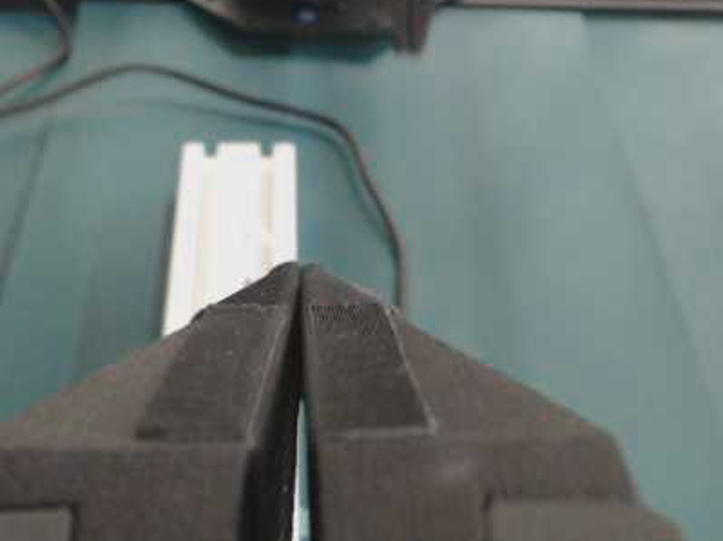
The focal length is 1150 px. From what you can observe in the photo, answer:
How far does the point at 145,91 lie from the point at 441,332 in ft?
0.835

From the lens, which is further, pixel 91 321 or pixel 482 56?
pixel 482 56

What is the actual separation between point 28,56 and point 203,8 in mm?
115

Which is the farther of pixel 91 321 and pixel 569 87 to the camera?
pixel 569 87

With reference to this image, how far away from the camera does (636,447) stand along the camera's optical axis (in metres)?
0.507

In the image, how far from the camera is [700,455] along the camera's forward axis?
0.507 m

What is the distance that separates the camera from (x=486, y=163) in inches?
25.69

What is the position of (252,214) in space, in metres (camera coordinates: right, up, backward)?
(-0.056, 0.029, -0.588)

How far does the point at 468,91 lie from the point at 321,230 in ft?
0.525

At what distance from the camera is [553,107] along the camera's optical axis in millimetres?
697

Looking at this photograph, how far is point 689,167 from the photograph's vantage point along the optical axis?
2.178 feet

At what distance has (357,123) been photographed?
2.208 feet

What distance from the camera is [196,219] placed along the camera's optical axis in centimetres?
58.3

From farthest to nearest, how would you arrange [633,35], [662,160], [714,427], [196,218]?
[633,35], [662,160], [196,218], [714,427]

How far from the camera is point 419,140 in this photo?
2.182 ft

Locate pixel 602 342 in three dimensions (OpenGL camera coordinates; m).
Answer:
(0.115, -0.035, -0.555)

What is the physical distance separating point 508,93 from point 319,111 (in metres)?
0.118

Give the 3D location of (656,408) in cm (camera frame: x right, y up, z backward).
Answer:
(13.3, -6.2, -52.6)

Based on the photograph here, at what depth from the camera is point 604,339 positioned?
0.556m

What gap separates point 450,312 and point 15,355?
0.207 m

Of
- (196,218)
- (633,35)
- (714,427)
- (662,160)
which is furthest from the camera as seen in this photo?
(633,35)

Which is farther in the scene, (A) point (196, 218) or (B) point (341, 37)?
(B) point (341, 37)

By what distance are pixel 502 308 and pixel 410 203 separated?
0.089 m
